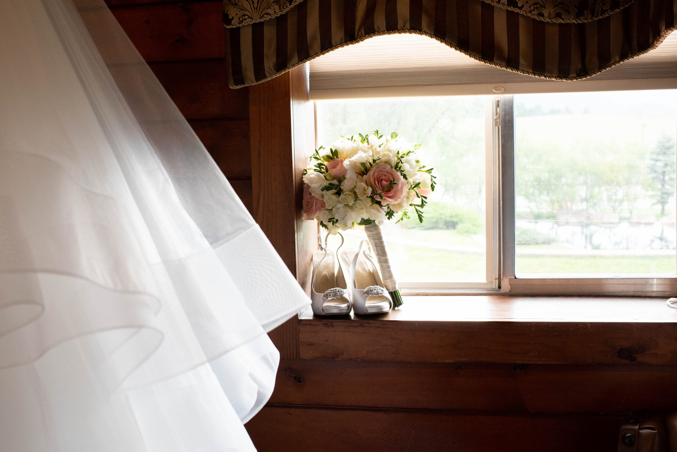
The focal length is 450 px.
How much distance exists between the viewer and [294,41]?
1074 mm

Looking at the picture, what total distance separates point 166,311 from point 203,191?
0.23 meters

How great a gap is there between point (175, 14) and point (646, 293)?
152 cm

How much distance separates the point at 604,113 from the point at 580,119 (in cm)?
7

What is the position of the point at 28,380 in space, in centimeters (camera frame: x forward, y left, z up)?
(46, 32, -16)

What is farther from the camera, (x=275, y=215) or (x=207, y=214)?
(x=275, y=215)

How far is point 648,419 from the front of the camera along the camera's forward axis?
1.00 meters

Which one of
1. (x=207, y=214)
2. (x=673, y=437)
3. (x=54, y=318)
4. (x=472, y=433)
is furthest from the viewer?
(x=472, y=433)

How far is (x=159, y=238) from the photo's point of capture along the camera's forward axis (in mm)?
537

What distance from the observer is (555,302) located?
50.1 inches

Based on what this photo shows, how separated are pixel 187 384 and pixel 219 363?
101mm

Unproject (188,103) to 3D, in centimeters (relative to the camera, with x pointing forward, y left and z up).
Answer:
(118, 40, 32)

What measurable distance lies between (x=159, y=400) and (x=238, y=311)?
5.2 inches

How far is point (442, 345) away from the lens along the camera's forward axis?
1123 millimetres

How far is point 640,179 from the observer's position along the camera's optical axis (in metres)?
1.32

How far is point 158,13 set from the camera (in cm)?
117

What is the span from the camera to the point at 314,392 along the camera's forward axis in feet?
3.95

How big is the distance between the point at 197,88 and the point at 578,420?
1.30 m

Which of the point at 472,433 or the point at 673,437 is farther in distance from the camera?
the point at 472,433

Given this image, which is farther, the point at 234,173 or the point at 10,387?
the point at 234,173

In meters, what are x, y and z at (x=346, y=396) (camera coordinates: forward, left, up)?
(1.19, -0.02, -0.45)

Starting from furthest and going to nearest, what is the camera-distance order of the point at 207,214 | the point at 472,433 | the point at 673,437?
the point at 472,433
the point at 673,437
the point at 207,214

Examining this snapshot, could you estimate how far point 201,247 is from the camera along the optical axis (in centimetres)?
58
